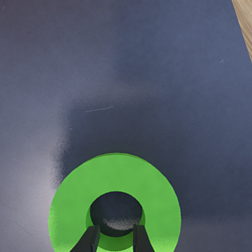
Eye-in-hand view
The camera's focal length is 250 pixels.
Input: How far forward is the roll of tape seen at column 113, row 179, measured from the fingertips along where the gripper points? (in centimeters) Just the number.
Output: 2.9
Input: Work out how far left or right the roll of tape seen at column 113, row 179 is from the claw. (in centimeters)
Output: left 0.4
Input: To aim at the roll of tape seen at column 113, row 179, must I shift up or down in what my camera sees?
Output: up
